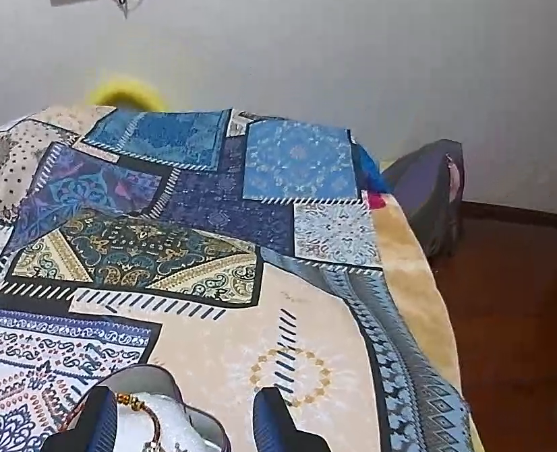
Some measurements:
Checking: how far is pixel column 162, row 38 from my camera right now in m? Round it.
Close to 1.3 m.
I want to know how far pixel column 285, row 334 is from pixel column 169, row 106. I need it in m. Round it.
Looks like 1.3 m.
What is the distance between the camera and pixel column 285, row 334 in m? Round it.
Pixel column 285, row 334 sits about 0.3 m away.
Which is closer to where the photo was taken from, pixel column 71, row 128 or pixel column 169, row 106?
The nearer one is pixel column 71, row 128.
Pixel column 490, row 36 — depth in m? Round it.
1.3 m.
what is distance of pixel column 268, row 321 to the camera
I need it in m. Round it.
That's 0.3 m.
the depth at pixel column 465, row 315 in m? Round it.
Roughly 1.2 m from the viewpoint.
